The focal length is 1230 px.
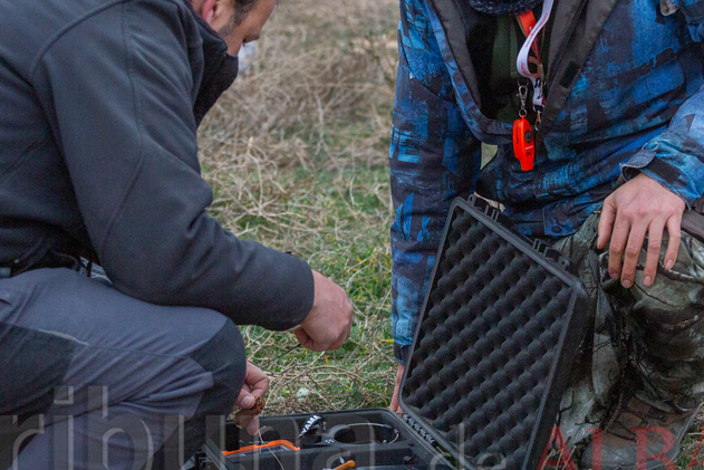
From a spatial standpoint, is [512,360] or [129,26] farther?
[512,360]

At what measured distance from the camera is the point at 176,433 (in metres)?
2.30

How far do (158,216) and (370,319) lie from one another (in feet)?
4.57

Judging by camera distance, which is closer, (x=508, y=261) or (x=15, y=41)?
(x=15, y=41)

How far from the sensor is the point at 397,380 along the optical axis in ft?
9.73

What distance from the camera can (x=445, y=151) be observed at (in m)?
2.95

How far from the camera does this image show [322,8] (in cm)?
609

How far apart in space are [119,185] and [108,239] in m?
0.11

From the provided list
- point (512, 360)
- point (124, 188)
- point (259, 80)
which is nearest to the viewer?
point (124, 188)

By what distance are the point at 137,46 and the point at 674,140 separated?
1.08 m

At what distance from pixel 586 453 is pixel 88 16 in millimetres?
1489

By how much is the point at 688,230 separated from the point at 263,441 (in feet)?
3.47

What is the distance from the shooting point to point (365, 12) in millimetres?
5885

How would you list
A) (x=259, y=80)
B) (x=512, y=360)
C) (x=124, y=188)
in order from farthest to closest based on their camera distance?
(x=259, y=80), (x=512, y=360), (x=124, y=188)

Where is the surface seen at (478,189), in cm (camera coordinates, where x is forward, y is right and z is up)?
(307, 31, 11)

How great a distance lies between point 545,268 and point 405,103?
601mm

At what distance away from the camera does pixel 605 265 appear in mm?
2701

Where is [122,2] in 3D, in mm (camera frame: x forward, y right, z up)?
(2156, -404, 408)

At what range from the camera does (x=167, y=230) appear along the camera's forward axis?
2153 millimetres

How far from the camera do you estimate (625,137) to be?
278 cm

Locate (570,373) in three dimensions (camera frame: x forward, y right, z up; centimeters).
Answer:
(271, 48, -30)

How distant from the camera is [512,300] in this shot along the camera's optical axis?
2.64 meters

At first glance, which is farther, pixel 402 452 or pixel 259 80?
pixel 259 80
